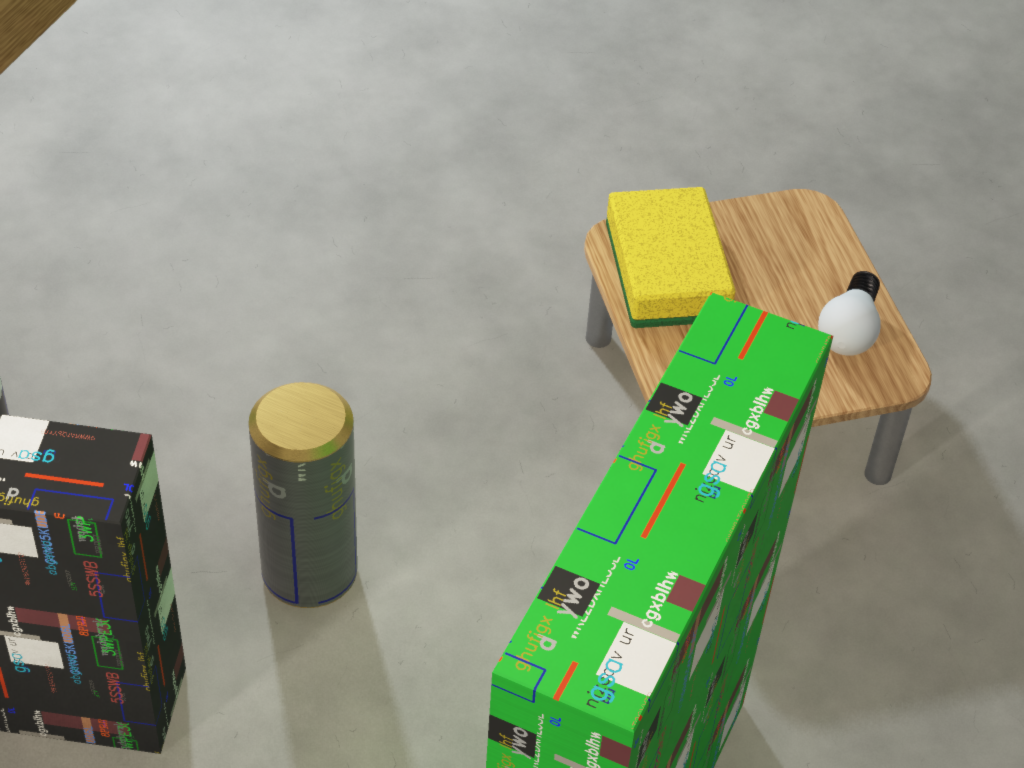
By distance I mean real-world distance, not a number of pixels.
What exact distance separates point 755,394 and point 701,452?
40 mm

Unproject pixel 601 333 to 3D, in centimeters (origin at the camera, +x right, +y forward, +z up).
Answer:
(5.5, 118.9, 3.1)

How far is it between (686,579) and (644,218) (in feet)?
1.393

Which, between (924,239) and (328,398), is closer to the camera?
(328,398)

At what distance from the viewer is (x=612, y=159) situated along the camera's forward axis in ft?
4.321

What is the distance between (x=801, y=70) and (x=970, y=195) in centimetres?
16.4

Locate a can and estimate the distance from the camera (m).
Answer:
[305, 493], 0.979 m

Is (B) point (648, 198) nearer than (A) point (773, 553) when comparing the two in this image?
No

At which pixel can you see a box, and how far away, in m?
(668, 561), 0.731 m

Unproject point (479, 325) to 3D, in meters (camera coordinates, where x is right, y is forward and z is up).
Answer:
(-0.020, 1.207, 0.037)

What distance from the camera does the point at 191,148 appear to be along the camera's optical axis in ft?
4.283

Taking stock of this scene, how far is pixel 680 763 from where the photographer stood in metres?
0.850

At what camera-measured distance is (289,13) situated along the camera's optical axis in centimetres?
140.9

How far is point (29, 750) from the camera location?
99.1 centimetres

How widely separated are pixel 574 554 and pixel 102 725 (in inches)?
14.03

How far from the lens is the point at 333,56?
4.521 feet

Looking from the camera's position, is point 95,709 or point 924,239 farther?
point 924,239

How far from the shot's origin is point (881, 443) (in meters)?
1.109

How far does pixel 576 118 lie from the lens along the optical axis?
1344mm
